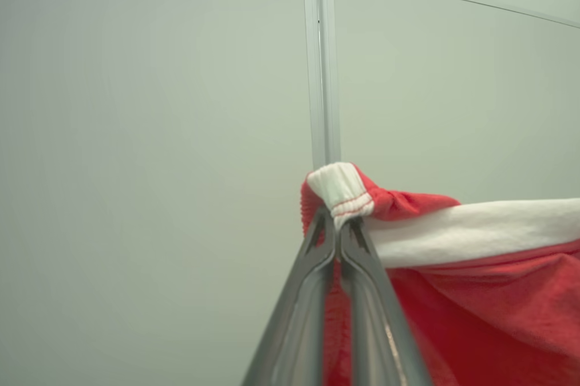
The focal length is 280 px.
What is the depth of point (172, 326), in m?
0.561
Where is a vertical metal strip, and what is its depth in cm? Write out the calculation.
Location: (328, 82)
Opposite edges: (309, 84), (337, 83)
Span in pixels = √((337 - 309)² + (84 - 83)²) = 28 px
Actual span ≈ 6.8 cm
Distance from the camera = focal length · actual span / span in pixels = 280 · 6.8 / 28 = 68.0 cm
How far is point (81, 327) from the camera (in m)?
0.510
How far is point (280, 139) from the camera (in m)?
0.622
